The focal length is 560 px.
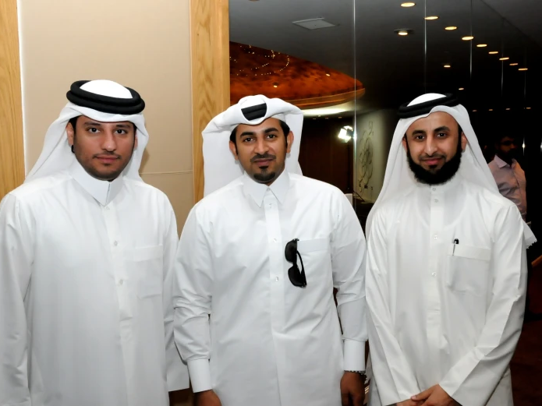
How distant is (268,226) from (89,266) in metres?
0.66

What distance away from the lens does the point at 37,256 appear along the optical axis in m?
1.77

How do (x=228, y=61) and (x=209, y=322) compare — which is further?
(x=228, y=61)

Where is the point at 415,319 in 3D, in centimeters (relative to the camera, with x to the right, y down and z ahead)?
(55, 44, 212)

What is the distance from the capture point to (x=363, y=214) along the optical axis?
12.3 feet

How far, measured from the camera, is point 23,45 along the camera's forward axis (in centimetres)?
200

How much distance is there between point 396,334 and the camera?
2157 millimetres

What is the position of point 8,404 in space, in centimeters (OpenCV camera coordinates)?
(-79, 61, 168)

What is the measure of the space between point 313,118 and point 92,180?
1.66 meters

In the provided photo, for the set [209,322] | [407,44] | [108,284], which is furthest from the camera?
[407,44]

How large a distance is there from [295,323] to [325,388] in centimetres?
29

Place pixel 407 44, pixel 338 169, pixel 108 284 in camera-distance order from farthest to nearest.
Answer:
pixel 407 44, pixel 338 169, pixel 108 284

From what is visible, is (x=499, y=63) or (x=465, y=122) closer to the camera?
(x=465, y=122)

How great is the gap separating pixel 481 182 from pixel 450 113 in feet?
1.08

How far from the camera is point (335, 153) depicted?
356cm

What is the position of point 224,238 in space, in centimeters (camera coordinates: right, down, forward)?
(-18, 13, 211)

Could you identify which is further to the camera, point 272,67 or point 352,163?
point 352,163

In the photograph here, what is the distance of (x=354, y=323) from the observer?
220 cm

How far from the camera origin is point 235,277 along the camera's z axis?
6.86ft

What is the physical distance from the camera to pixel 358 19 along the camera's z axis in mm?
3880

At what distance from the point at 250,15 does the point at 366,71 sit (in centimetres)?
105

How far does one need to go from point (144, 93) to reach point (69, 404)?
1.32m

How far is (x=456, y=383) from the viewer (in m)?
1.97
